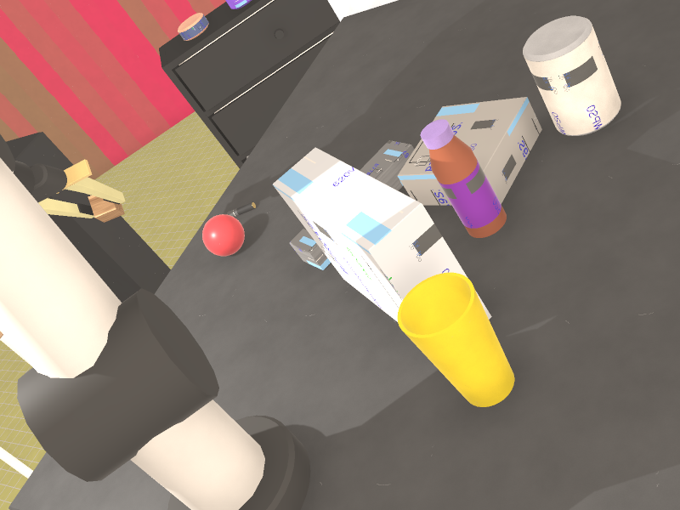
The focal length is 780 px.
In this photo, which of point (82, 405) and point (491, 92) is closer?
point (82, 405)

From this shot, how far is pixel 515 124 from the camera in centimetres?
86.0

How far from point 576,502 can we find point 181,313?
610 mm

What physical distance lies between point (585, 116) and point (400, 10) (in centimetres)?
61.3

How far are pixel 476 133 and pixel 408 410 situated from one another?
1.103ft

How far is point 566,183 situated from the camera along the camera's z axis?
32.12 inches

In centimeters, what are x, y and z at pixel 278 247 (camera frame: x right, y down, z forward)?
(-8.1, -0.9, 102.0)

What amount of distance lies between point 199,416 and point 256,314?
30.3 cm

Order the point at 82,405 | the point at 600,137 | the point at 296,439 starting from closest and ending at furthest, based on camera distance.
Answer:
the point at 82,405
the point at 296,439
the point at 600,137

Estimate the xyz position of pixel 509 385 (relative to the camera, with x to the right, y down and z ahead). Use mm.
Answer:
(144, 111, 662)

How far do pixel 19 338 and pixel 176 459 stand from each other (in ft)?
0.52

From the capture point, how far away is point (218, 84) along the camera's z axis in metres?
2.15

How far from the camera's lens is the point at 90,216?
3.227 feet

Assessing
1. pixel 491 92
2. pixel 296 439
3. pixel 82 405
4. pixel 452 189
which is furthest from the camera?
pixel 491 92

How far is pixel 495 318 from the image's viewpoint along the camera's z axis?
734 millimetres

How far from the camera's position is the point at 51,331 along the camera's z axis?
22.69 inches

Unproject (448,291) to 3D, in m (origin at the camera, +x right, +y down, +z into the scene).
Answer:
(0.090, 0.030, 0.651)

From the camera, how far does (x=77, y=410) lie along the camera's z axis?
58.1cm

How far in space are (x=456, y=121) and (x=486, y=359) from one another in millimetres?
374

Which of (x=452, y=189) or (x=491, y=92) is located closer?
(x=452, y=189)

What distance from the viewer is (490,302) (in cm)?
75.2

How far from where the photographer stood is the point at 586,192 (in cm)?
79.0

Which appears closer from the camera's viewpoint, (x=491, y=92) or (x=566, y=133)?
(x=566, y=133)
